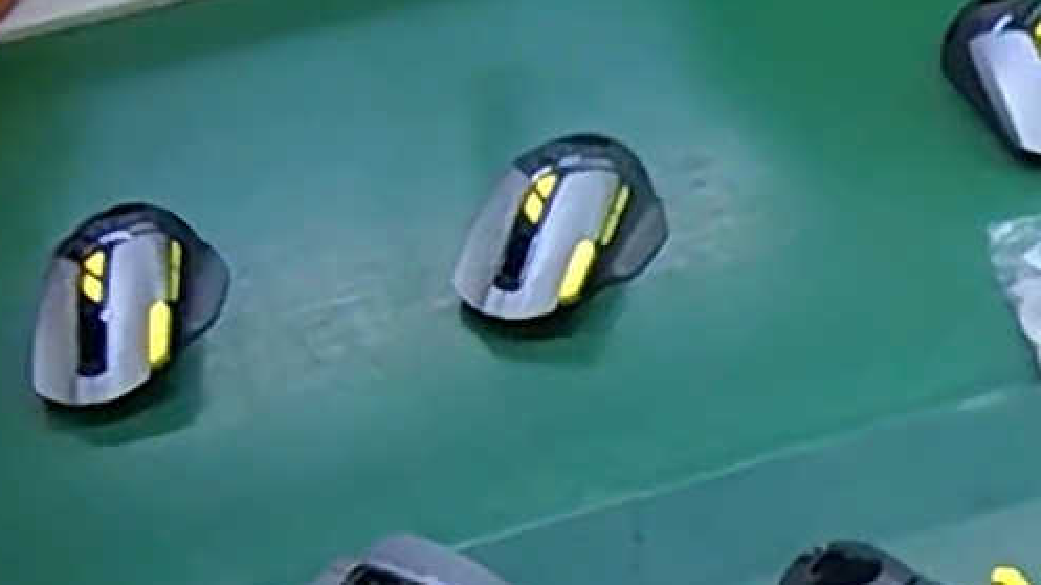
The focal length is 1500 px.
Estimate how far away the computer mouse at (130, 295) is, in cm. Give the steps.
Opposite edges: (127, 204), (127, 408)
Actual size: about 8.9 cm
Size in the image = 408 - 204 = 204 px
Depth = focal length * actual size / size in the image = 1500 * 8.9 / 204 = 65.4 cm
